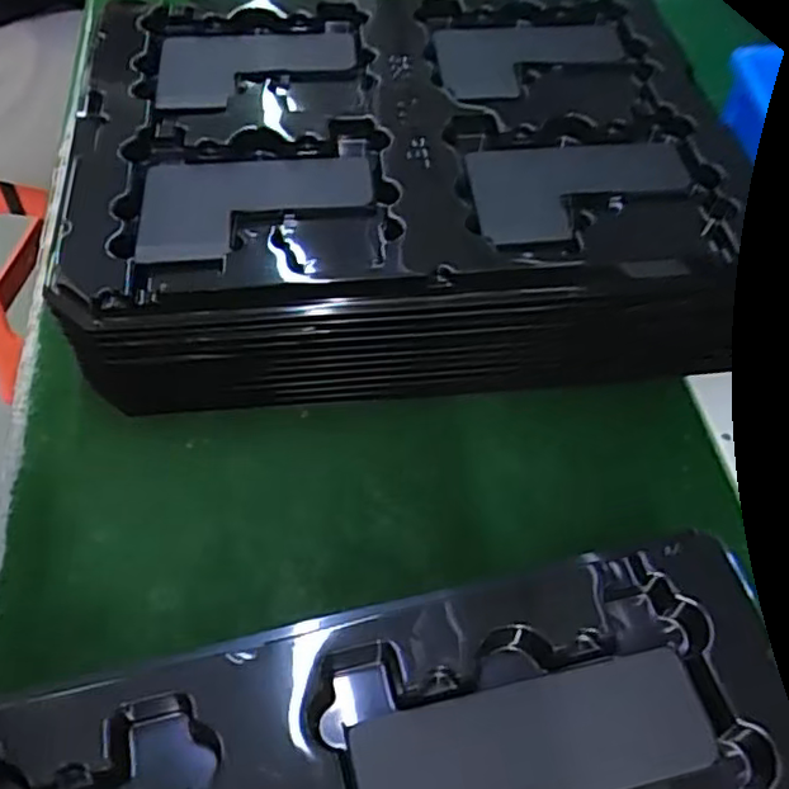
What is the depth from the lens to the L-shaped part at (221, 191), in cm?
31.6
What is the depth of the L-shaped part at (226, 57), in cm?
37.7
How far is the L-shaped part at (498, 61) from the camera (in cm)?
38.3
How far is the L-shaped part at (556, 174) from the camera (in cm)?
32.6
